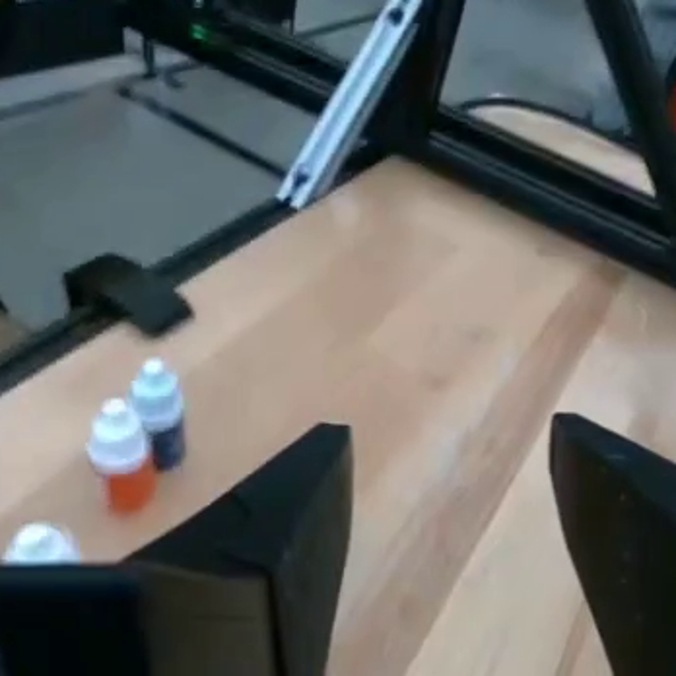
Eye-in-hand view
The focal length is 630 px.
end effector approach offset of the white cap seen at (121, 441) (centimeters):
8
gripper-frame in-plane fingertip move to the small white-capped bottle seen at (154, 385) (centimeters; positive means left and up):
[9, -4]
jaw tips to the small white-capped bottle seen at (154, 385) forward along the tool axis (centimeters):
9
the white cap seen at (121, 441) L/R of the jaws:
left
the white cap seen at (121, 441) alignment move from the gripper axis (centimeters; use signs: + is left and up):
[10, -5]
